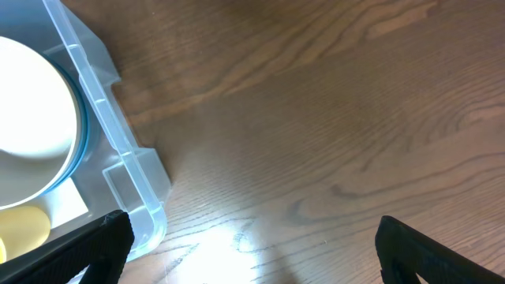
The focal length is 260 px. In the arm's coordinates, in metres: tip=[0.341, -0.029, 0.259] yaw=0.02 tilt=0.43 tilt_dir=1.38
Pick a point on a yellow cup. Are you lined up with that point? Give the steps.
Yellow cup: pixel (25, 224)
Where the gripper would land: (233, 163)
Offset right in the picture ≈ -0.244 m
Offset up in the picture ≈ -0.065 m
Picture right, in the arm's axes = (cos(yaw), sin(yaw)) = (cos(0.02), sin(0.02)) = (1.000, 0.020)
Picture up, in the arm's axes = (-sin(yaw), cos(yaw)) = (-0.020, 1.000)
Move = offset right · picture right + offset up · picture up = -0.244 · (1.000, 0.020) + (-0.065) · (-0.020, 1.000) = (-0.243, -0.070) m
Goal = tip + move = (0.341, -0.029) + (-0.243, -0.070) = (0.098, -0.099) m
Length of the move = √((-0.243)² + (-0.070)²) = 0.253 m
Lined up (within 0.02 m)? 0.253 ≥ 0.02, so no
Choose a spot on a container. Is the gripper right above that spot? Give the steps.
Container: pixel (120, 177)
Where the gripper would land: (233, 163)
Offset right in the picture ≈ -0.153 m
Offset up in the picture ≈ -0.018 m
Picture right, in the arm's axes = (cos(yaw), sin(yaw)) = (cos(0.02), sin(0.02)) = (1.000, 0.020)
Picture up, in the arm's axes = (-sin(yaw), cos(yaw)) = (-0.020, 1.000)
Move = offset right · picture right + offset up · picture up = -0.153 · (1.000, 0.020) + (-0.018) · (-0.020, 1.000) = (-0.153, -0.021) m
Goal = tip + move = (0.341, -0.029) + (-0.153, -0.021) = (0.188, -0.050) m
Length of the move = √((-0.153)² + (-0.021)²) = 0.154 m
Lined up (within 0.02 m)? 0.154 ≥ 0.02, so no
